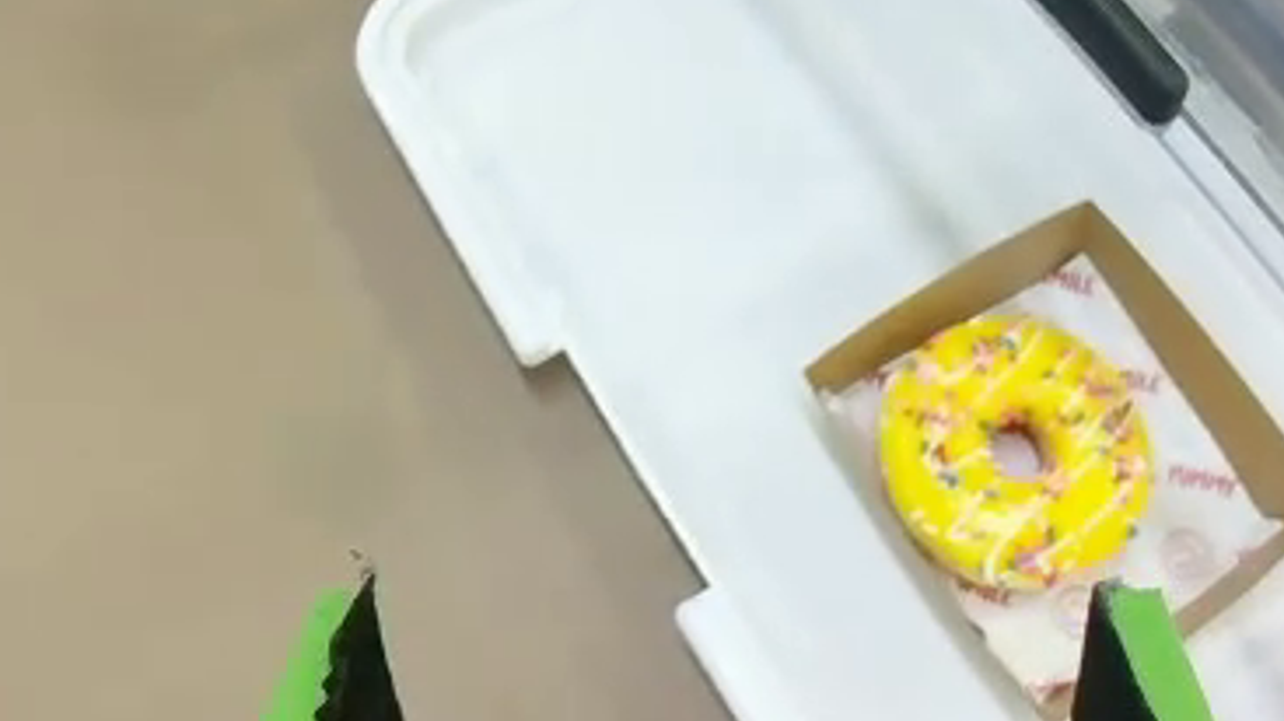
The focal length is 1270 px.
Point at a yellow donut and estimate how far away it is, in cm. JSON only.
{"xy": [1012, 533], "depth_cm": 38.7}
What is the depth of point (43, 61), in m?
0.520
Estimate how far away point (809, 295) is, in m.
0.462
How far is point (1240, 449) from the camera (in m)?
0.422
